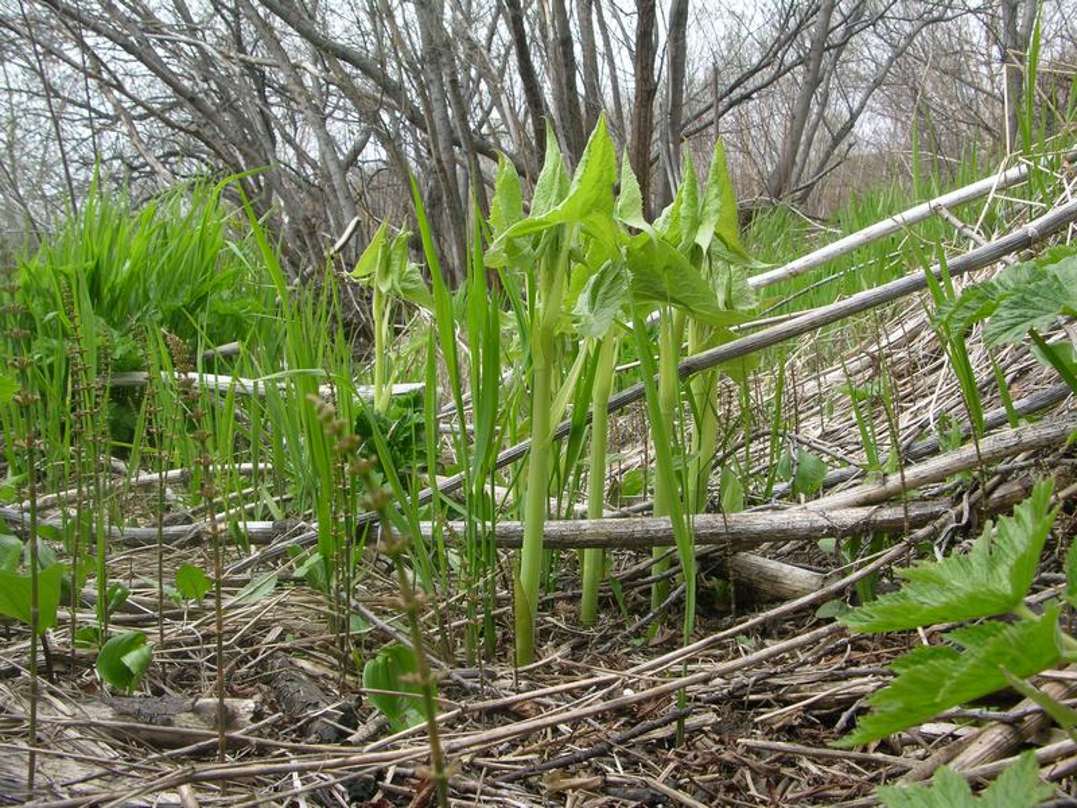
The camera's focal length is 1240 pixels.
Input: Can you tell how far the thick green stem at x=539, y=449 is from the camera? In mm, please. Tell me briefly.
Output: The thick green stem at x=539, y=449 sits about 1044 mm away.
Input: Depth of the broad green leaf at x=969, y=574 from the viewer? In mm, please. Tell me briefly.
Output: 762 mm from the camera.
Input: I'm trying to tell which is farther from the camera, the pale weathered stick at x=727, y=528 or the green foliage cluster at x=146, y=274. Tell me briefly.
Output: Farther: the green foliage cluster
